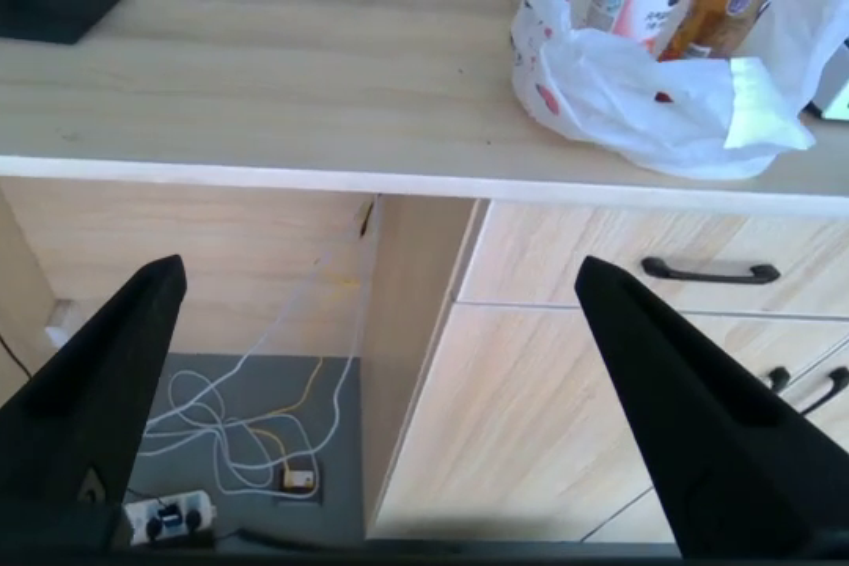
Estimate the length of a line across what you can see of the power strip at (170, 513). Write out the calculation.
Physical size ≈ 8.8 cm
Edge pixels: (167, 495), (174, 537)
Size in pixels = sqrt((174 - 167)^2 + (537 - 495)^2) = 43 px
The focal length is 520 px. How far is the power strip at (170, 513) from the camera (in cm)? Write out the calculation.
Distance = focal length * physical size / size in pixels = 520 * 8.8 / 43 = 106.4 cm
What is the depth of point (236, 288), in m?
1.157
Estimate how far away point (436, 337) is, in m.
0.566
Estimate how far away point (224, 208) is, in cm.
98.8
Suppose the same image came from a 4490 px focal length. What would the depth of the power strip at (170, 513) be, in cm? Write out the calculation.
Distance = focal length * physical size / size in pixels = 4490 * 8.8 / 43 = 918.9 cm
